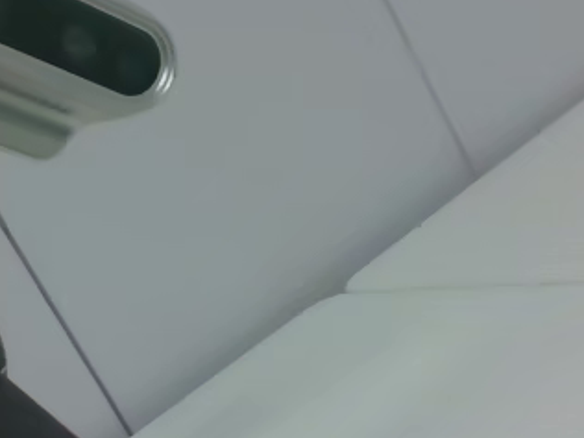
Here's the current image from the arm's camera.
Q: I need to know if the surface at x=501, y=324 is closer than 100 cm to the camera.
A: yes
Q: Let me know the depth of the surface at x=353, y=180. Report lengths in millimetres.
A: 957 mm
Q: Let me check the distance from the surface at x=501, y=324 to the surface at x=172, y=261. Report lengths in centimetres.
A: 30.5 cm
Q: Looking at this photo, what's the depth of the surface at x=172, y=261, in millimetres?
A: 880 mm
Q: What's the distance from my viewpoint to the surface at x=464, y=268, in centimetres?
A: 79.8 cm
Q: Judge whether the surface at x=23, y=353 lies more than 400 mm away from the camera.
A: yes
